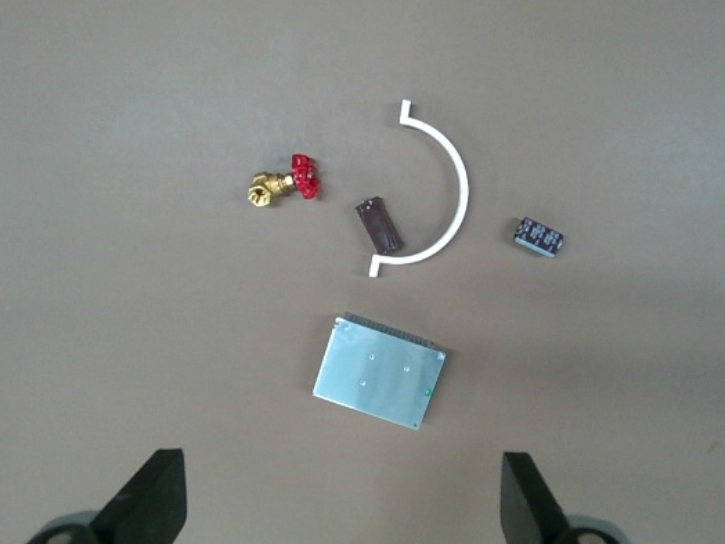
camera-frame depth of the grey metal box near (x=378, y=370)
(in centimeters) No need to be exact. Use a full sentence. The grey metal box near (x=378, y=370) has a depth from the camera of 61 cm.
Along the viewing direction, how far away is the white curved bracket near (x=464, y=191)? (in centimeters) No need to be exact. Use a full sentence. Measured from the camera, the white curved bracket near (x=464, y=191) is 59 cm away.
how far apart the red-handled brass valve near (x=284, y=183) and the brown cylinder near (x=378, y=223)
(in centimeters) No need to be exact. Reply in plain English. Straight-line distance, the red-handled brass valve near (x=284, y=183) to the brown cylinder near (x=378, y=223): 11 cm.
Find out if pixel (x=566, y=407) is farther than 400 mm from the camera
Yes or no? Yes
